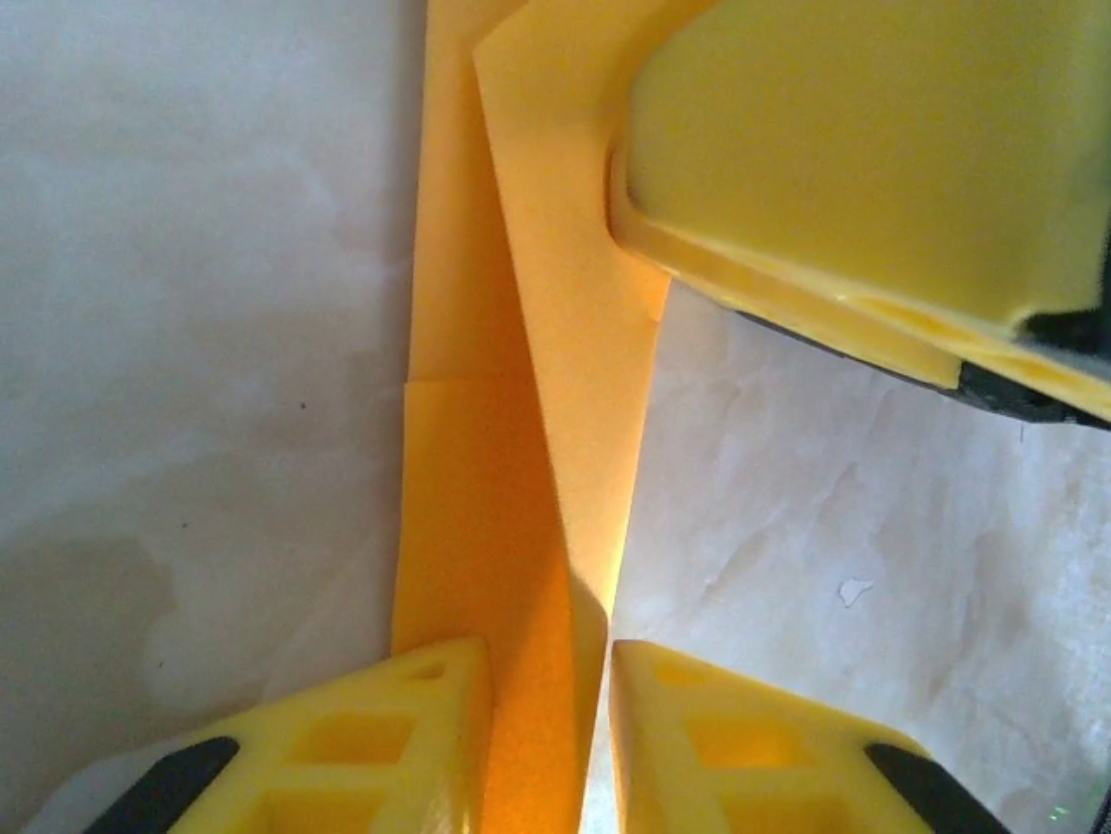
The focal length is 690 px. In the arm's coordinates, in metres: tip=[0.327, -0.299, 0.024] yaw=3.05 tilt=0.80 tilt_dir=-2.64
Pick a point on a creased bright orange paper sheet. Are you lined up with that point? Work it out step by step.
Creased bright orange paper sheet: at (533, 313)
Going straight down, the gripper lands at: (537, 666)
Error right in the picture ≈ 0.000 m
Error up in the picture ≈ 0.049 m
Picture right, in the arm's axes = (cos(yaw), sin(yaw)) = (cos(3.05), sin(3.05)) = (-0.996, 0.091)
Picture up, in the arm's axes = (-sin(yaw), cos(yaw)) = (-0.091, -0.996)
Move = error right × picture right + error up × picture up = 0.000 × (-0.996, 0.091) + 0.049 × (-0.091, -0.996) = (-0.004, -0.049) m
New position = tip + move = (0.327, -0.299) + (-0.004, -0.049) = (0.323, -0.348) m
Distance to move = √((-0.004)² + (-0.049)²) = 0.049 m
Lined up (within 0.02 m)? 0.049 ≥ 0.02, so no
